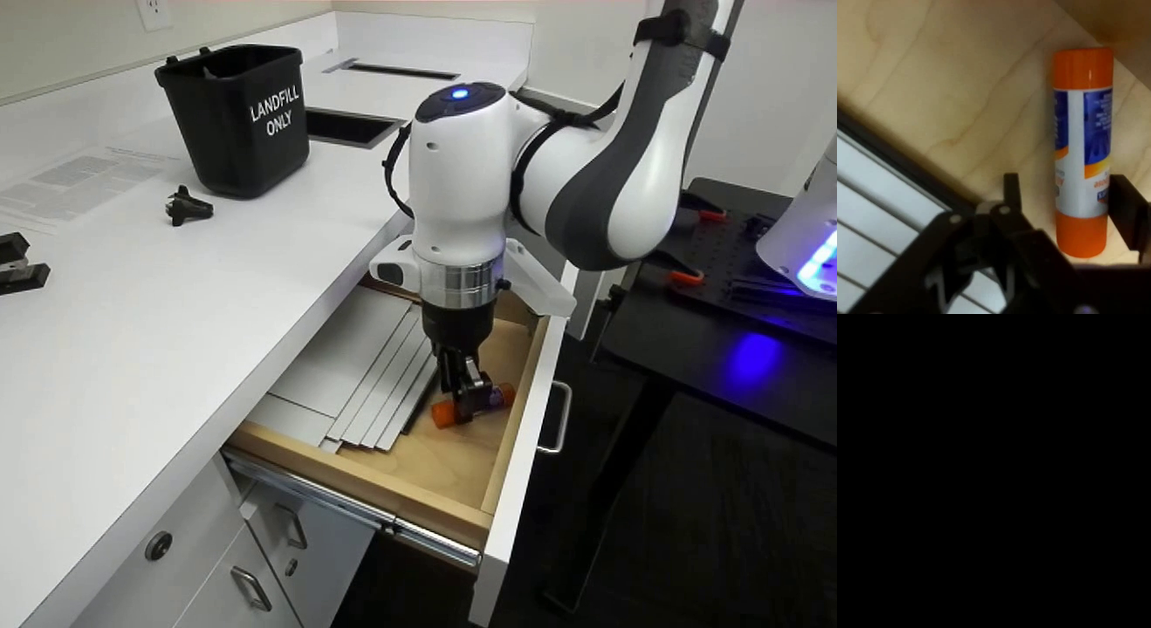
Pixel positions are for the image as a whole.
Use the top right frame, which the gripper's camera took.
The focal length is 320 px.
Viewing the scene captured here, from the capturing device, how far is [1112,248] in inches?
7.67

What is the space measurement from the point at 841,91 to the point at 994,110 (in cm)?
7.1

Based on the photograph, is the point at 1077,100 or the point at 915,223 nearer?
the point at 1077,100

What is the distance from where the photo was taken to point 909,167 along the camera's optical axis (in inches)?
6.22

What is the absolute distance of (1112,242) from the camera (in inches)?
7.63

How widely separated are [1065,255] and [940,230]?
103mm

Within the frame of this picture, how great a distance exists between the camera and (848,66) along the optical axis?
14.7 cm

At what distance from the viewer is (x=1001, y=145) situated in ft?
0.538

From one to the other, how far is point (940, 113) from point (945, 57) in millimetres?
26

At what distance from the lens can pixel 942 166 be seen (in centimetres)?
16.6

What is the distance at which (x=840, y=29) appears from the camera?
5.61 inches

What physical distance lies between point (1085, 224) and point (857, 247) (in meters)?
0.114

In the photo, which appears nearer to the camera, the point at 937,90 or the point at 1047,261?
the point at 1047,261

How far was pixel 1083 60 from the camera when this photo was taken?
5.24 inches

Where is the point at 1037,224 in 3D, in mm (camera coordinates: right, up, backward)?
(25, -39, -182)

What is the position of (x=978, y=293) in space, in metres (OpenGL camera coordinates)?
(-0.009, -0.076, -0.178)

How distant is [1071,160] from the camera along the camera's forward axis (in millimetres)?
150

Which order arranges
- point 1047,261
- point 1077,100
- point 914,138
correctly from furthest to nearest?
point 914,138 > point 1077,100 > point 1047,261

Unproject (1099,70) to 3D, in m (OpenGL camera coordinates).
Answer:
(0.045, 0.037, -0.134)

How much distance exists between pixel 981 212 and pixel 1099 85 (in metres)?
0.074

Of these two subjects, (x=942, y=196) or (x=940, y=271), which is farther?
(x=942, y=196)

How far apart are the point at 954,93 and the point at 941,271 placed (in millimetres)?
87

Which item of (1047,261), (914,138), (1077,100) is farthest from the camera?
(914,138)
